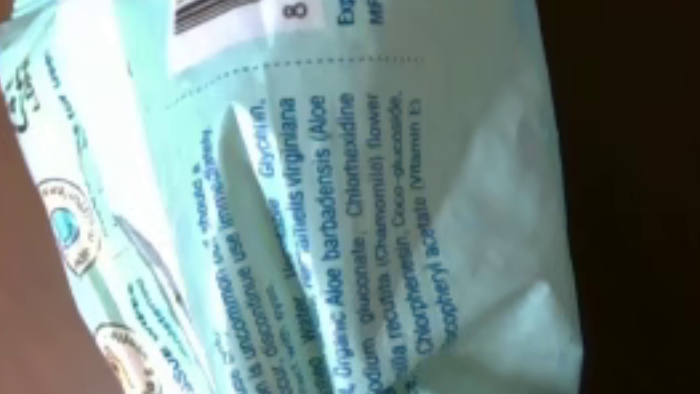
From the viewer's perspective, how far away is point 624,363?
0.119 m

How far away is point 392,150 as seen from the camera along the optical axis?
0.075m

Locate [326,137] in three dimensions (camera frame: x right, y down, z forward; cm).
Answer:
(-0.2, -0.5, 7.4)

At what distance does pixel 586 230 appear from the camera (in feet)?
0.401

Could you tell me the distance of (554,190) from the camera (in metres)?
0.080

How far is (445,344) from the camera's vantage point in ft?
0.245

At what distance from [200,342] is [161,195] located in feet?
0.049

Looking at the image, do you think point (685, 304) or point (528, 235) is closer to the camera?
point (528, 235)

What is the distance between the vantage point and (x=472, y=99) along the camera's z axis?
3.06 inches

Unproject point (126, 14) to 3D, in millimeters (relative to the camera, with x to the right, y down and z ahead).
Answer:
(-23, -18, 88)

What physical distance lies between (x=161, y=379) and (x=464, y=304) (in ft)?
0.138

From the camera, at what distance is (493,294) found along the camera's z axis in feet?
0.250

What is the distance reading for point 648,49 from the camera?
12.0 cm

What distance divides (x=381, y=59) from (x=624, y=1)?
6.1 cm

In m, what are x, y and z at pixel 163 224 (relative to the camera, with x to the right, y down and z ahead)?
(-0.018, 0.003, 0.084)

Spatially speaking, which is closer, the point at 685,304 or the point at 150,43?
the point at 150,43

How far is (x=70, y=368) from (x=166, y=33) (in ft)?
0.337

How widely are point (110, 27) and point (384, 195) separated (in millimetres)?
36

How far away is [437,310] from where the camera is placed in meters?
0.075
